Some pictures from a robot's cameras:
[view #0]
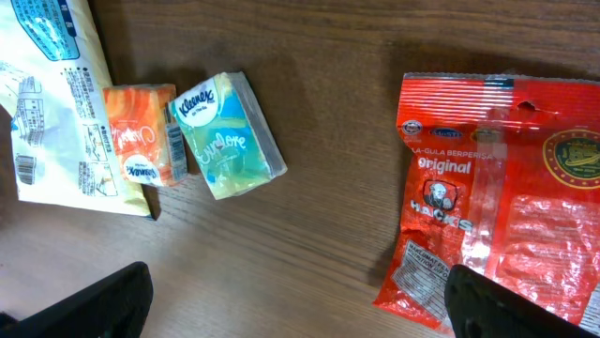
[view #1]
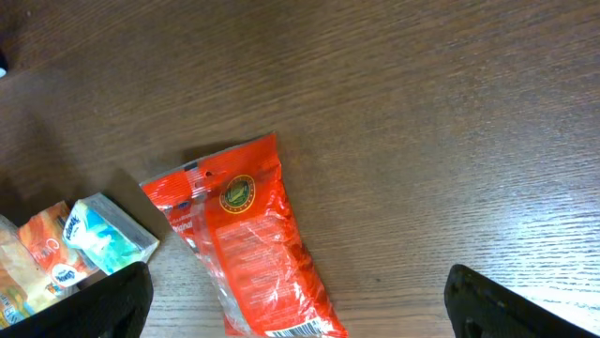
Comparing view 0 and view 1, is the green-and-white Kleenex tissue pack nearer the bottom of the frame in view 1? yes
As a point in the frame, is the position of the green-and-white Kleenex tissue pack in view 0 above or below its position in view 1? above
